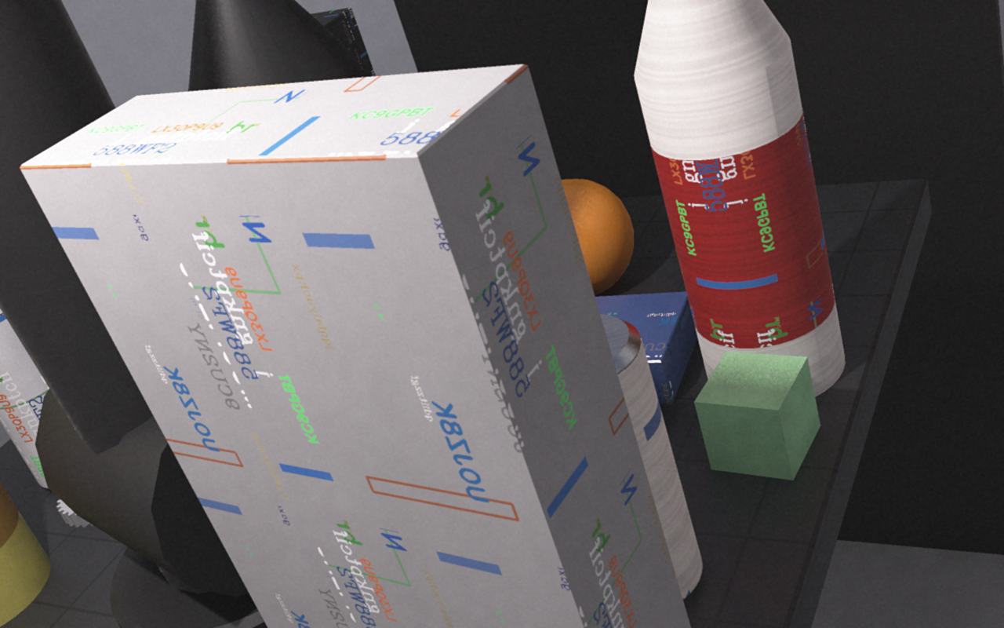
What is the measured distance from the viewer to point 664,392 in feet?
2.119

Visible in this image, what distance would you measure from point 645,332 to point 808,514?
158mm

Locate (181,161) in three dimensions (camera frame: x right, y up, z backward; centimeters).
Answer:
(-9.6, 4.6, -34.7)

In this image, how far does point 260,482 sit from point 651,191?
0.919 meters

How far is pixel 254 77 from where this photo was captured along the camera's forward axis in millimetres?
536

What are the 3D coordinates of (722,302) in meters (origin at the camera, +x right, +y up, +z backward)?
(0.113, 0.006, -0.595)

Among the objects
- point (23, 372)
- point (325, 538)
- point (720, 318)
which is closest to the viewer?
point (325, 538)

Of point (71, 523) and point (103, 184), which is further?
point (71, 523)

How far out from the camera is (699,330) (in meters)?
0.626

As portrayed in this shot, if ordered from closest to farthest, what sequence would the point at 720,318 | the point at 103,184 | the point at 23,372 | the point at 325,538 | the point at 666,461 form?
1. the point at 103,184
2. the point at 325,538
3. the point at 666,461
4. the point at 720,318
5. the point at 23,372

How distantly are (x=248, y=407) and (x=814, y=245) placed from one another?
1.025ft

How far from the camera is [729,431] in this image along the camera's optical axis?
1.873 feet

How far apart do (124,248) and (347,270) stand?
10.1 centimetres

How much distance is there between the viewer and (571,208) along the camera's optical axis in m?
0.736

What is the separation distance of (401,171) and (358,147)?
18mm

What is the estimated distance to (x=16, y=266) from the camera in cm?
47.6

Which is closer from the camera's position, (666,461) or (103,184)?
(103,184)

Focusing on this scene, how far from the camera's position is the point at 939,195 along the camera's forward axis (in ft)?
3.785

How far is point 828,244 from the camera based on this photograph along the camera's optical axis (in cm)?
74.8

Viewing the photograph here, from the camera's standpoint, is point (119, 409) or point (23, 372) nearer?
point (119, 409)

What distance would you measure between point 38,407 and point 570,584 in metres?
0.480

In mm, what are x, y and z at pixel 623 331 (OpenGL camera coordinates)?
(50, -7, -472)

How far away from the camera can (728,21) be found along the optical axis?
0.526 m
